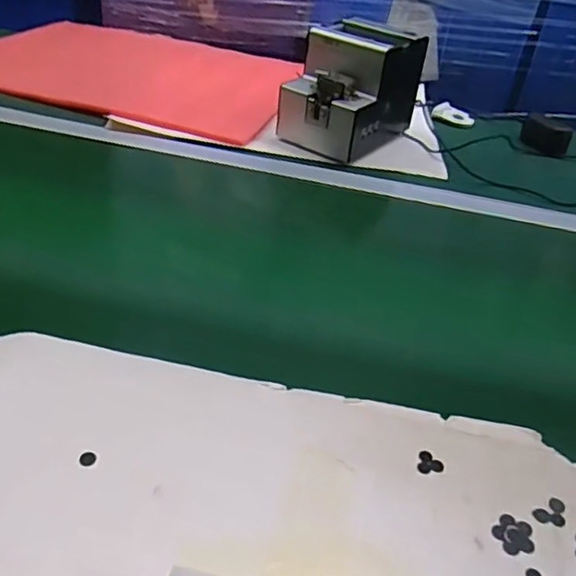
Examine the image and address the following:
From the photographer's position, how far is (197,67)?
3.463 feet

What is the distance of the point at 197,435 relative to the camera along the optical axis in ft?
1.361

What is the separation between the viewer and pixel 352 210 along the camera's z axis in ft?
4.266

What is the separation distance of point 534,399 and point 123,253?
3.383 feet

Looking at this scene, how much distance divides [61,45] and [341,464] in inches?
37.86

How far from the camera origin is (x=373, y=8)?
108.9cm

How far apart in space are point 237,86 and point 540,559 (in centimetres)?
86.6

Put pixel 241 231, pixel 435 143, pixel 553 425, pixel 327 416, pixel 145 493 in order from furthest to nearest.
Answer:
1. pixel 241 231
2. pixel 553 425
3. pixel 435 143
4. pixel 327 416
5. pixel 145 493

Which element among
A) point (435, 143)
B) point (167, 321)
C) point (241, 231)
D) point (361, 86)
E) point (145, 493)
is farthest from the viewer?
point (167, 321)

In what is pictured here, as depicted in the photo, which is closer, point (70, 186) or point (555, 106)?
point (555, 106)

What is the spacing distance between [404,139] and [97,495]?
2.325ft

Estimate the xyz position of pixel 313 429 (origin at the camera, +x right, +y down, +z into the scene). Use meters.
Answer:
(0.019, 0.103, 0.430)

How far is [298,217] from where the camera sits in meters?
1.339

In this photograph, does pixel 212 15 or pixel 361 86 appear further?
pixel 212 15

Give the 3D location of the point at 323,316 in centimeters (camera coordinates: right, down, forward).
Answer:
(8.3, 6.6, 138.2)

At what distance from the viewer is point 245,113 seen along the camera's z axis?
0.960 meters

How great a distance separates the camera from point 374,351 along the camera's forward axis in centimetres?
134.3

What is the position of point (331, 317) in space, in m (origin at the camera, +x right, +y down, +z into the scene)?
(0.102, 0.068, 1.374)

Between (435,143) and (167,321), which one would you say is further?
(167,321)

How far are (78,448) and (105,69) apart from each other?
808mm

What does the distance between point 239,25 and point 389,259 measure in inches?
22.32

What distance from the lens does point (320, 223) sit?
1330 millimetres

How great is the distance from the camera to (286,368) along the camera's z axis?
56.56 inches
